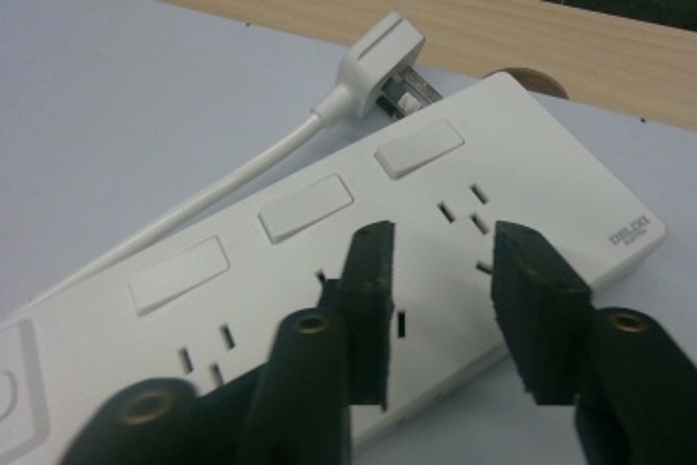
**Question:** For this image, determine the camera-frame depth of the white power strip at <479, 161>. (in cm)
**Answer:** 14.2 centimeters

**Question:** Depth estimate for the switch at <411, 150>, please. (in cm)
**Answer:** 14.5 centimeters

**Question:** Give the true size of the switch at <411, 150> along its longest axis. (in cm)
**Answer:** 2.9 centimeters

